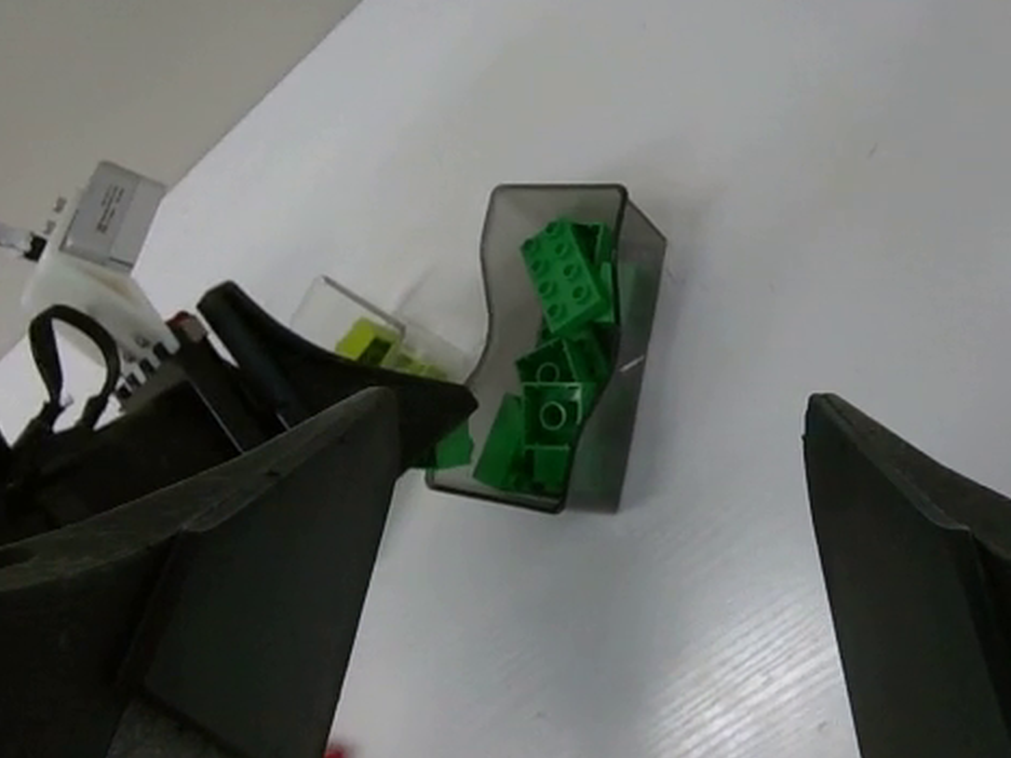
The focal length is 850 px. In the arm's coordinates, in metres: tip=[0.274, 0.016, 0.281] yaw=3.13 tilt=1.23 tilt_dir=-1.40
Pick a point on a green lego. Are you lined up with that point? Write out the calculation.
Green lego: pixel (564, 281)
Spot straight below the gripper: (889, 522)
Offset right in the image ≈ -0.142 m
Offset up in the image ≈ 0.119 m
Image right, in the arm's axes = (cos(yaw), sin(yaw)) = (cos(3.13), sin(3.13)) = (-1.000, 0.012)
Image up, in the arm's axes = (-sin(yaw), cos(yaw)) = (-0.012, -1.000)
Move = offset right * image right + offset up * image up = -0.142 * (-1.000, 0.012) + 0.119 * (-0.012, -1.000) = (0.141, -0.121) m
Target = tip + move = (0.274, 0.016) + (0.141, -0.121) = (0.415, -0.105) m
Distance to move = sqrt(0.141^2 + (-0.121)^2) = 0.186 m
Lined up (within 0.02 m)? 0.186 >= 0.02, so no
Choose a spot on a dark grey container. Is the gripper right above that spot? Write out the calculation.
Dark grey container: pixel (521, 206)
Spot straight below the gripper: (889, 522)
Offset right in the image ≈ -0.165 m
Offset up in the image ≈ 0.163 m
Image right, in the arm's axes = (cos(yaw), sin(yaw)) = (cos(3.13), sin(3.13)) = (-1.000, 0.012)
Image up, in the arm's axes = (-sin(yaw), cos(yaw)) = (-0.012, -1.000)
Move = offset right * image right + offset up * image up = -0.165 * (-1.000, 0.012) + 0.163 * (-0.012, -1.000) = (0.163, -0.165) m
Target = tip + move = (0.274, 0.016) + (0.163, -0.165) = (0.437, -0.149) m
Distance to move = sqrt(0.163^2 + (-0.165)^2) = 0.232 m
Lined up (within 0.02 m)? 0.232 >= 0.02, so no
